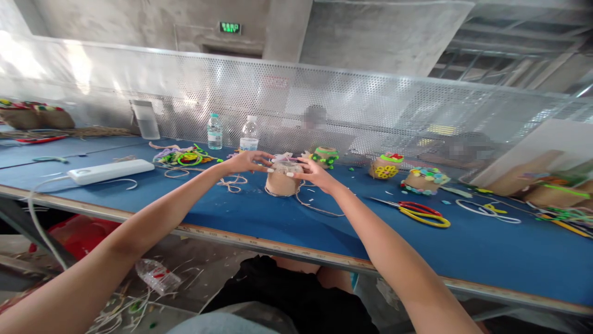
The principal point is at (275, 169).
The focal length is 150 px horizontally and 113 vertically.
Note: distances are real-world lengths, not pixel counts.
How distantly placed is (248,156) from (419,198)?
62.1cm

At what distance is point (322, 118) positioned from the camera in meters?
1.255

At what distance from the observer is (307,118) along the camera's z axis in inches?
48.76

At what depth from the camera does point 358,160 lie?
0.871 meters

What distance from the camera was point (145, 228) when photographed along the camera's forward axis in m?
0.229

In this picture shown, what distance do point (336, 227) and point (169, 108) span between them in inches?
39.33

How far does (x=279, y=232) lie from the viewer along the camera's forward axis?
0.914 feet

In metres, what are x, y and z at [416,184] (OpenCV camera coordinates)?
(0.512, 0.073, 0.533)

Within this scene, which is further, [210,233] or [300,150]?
[300,150]

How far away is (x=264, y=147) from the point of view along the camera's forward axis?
0.916 metres

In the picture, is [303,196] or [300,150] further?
[300,150]

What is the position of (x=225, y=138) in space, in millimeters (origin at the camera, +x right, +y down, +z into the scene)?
(-273, -226, 802)

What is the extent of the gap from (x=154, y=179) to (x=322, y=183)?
44.4 centimetres

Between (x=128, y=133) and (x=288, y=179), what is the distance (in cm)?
94.9

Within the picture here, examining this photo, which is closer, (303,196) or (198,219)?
(198,219)

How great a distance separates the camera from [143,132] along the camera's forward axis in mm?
743

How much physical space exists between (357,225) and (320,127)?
1.164m

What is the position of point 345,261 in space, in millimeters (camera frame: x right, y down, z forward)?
(121, 211, 254)

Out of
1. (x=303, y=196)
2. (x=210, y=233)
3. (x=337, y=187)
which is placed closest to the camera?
(x=210, y=233)

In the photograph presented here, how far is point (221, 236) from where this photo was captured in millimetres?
272

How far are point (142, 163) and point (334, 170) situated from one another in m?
0.725

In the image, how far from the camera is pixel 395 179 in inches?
25.87

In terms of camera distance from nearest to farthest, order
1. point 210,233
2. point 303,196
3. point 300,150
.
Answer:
point 210,233 < point 303,196 < point 300,150
